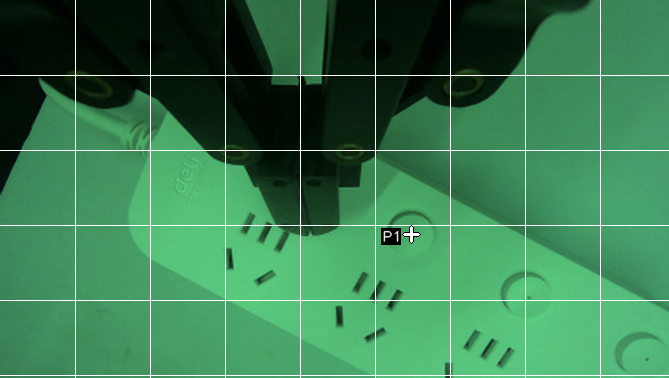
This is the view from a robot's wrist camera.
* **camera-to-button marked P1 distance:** 11 cm.
